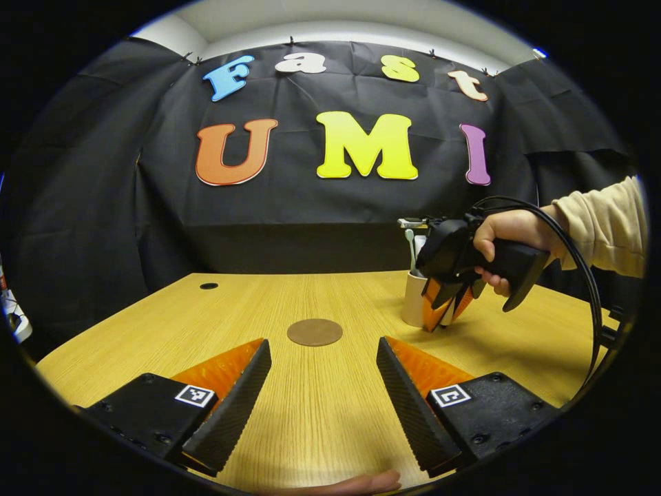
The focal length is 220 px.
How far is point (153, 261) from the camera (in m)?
0.580
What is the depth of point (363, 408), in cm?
16.9
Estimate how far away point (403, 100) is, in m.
0.638
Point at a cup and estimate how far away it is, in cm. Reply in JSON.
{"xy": [413, 303], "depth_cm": 33.3}
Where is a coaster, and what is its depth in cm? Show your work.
Pixel: (315, 332)
Endpoints: (286, 332), (343, 332)
Apparent size = 343 - 286 = 57 px
Actual size: about 9.1 cm
Distance from the camera = focal length * actual size / apparent size = 220 * 9.1 / 57 = 35.1 cm
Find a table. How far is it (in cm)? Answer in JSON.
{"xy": [234, 310], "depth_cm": 40.6}
